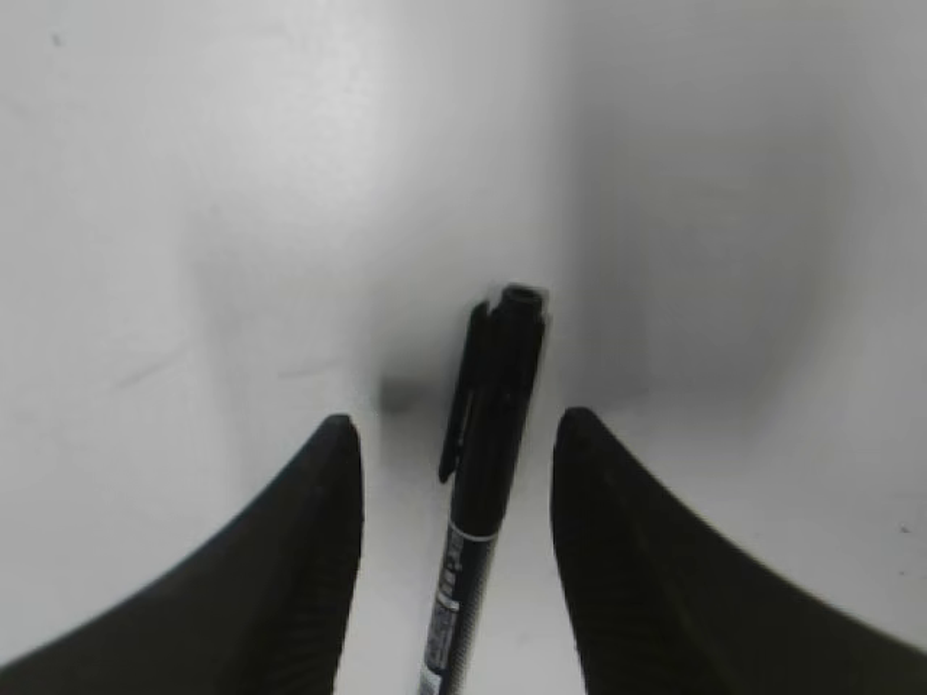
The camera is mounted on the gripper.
Which direction and how far sideways to align the fingertips with the pen near [490, 464] in mm? Format: JSON Use signs: + is right.
=> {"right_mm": 6}
What distance is the pen near [490, 464] from the camera at in mm? Format: JSON
=> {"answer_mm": 130}
